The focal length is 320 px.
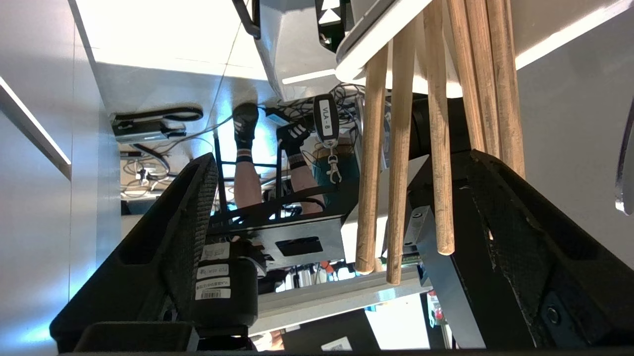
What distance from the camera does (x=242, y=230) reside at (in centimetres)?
36.7

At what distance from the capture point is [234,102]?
1.193 metres

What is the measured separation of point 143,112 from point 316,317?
94.7 centimetres

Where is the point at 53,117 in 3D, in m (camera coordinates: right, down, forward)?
(-0.435, -0.107, 0.530)

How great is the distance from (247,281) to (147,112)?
3.409 ft

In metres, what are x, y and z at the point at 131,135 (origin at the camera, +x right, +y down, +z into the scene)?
(-0.717, -0.182, 1.241)

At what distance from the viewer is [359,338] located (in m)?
1.012

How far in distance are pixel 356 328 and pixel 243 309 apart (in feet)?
2.548

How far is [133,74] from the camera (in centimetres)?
95.1

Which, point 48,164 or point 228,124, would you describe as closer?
point 48,164

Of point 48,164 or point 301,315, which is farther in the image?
point 301,315

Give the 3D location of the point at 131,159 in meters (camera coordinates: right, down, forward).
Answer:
(-0.907, -0.112, 1.574)

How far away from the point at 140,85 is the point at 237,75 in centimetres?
30.0

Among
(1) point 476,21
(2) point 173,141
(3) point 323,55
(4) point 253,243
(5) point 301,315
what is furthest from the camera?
(2) point 173,141

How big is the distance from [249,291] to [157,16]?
70.9cm

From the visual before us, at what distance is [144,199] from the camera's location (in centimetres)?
226.0

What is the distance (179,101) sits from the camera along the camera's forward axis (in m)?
1.126

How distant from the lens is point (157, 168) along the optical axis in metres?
1.722

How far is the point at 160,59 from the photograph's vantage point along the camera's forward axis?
898 millimetres

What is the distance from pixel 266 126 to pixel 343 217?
1.086 meters

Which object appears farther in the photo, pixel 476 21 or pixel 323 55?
pixel 323 55

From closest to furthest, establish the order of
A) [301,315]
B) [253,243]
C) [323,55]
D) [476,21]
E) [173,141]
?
[476,21] < [253,243] < [323,55] < [301,315] < [173,141]

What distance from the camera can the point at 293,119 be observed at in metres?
1.336
